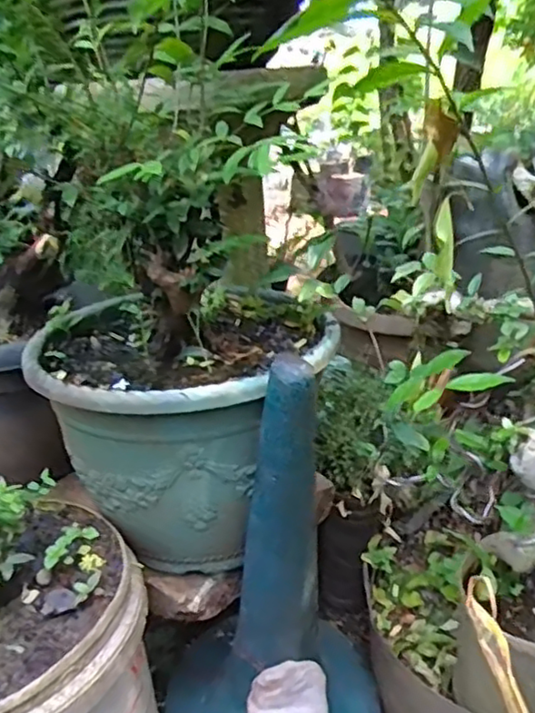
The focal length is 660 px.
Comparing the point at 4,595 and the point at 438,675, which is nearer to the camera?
the point at 4,595

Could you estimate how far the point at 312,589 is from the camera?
68.4 centimetres

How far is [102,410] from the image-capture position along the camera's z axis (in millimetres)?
587

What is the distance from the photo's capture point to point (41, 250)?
845mm

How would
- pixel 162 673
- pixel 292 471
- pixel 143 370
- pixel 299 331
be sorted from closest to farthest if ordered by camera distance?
pixel 292 471, pixel 143 370, pixel 299 331, pixel 162 673

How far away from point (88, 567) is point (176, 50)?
457mm

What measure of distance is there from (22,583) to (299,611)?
0.916ft

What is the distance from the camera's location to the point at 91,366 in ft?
2.26

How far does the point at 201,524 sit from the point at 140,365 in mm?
175

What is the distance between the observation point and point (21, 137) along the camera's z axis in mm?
957

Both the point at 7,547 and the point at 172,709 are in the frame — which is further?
the point at 172,709

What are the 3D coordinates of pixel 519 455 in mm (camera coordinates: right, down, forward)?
(205, 82, 535)

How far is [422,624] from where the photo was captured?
0.80 metres

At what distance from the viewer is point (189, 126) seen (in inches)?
26.14

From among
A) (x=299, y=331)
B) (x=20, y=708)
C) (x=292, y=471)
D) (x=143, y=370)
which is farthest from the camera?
(x=299, y=331)

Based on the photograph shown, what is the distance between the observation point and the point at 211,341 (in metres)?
0.71

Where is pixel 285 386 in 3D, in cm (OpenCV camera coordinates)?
(1.5, 2.6, 54.6)

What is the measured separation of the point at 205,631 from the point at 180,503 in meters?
0.36

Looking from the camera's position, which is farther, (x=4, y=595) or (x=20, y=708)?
(x=4, y=595)

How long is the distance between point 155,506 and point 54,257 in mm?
398

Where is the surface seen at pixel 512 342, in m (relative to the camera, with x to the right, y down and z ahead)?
(0.198, -0.009, 0.541)

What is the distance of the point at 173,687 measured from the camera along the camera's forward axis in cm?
82.7

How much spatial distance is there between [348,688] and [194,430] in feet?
1.51
